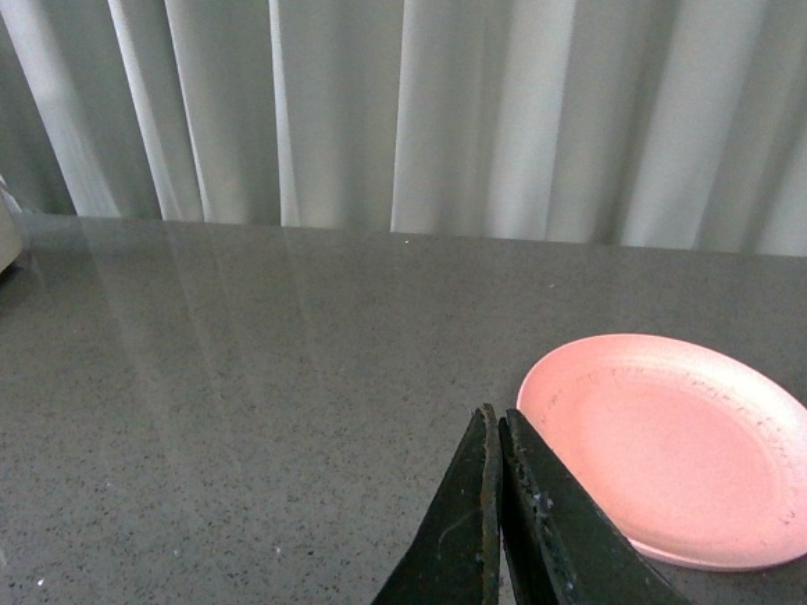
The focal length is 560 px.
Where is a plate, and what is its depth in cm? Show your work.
Location: (702, 458)
Edges: (601, 336), (788, 559)
Size in the image = √((788 − 601)² + (559 − 336)²) = 291 px
True size ≈ 21.9 cm
Depth = focal length × true size ÷ size in the image = 560 × 21.9 ÷ 291 = 42.1 cm
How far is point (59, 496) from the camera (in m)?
0.371
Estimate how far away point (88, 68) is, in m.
0.676
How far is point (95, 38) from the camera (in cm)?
66.4
